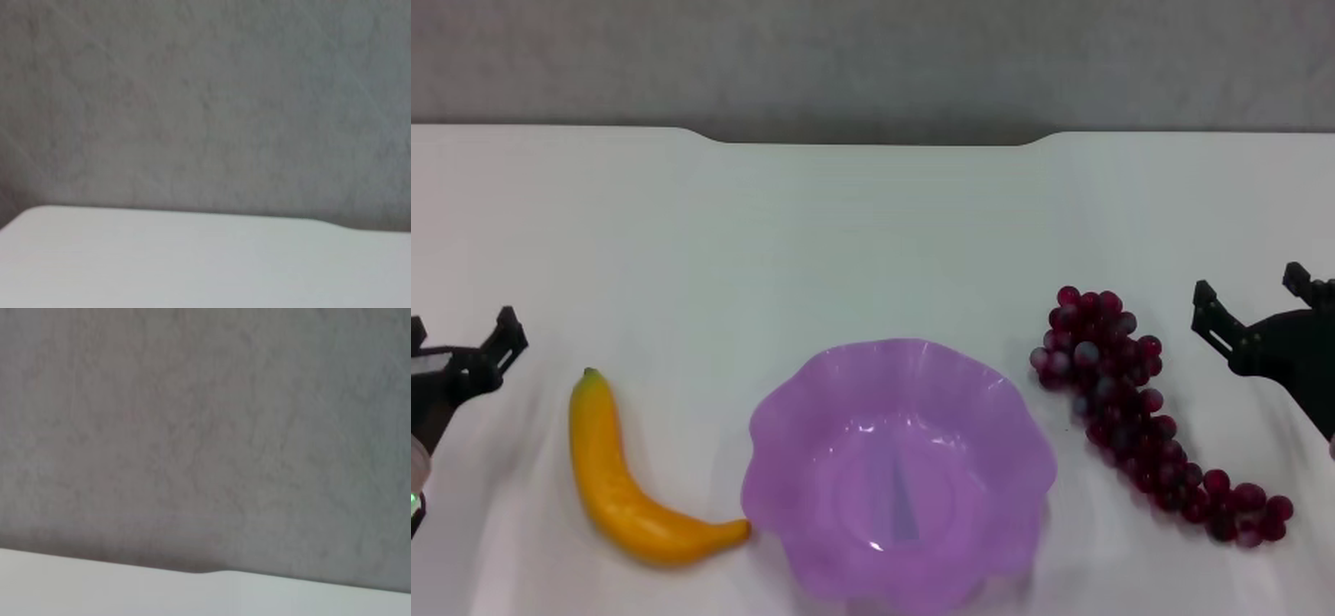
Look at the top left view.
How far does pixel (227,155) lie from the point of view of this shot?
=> 52.5 centimeters
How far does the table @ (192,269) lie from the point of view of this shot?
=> 40.6 centimeters
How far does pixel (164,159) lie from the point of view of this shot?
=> 52.9 centimeters
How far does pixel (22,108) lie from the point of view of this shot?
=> 51.1 centimeters
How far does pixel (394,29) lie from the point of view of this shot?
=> 46.6 centimeters
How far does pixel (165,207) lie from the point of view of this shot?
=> 55.5 centimeters
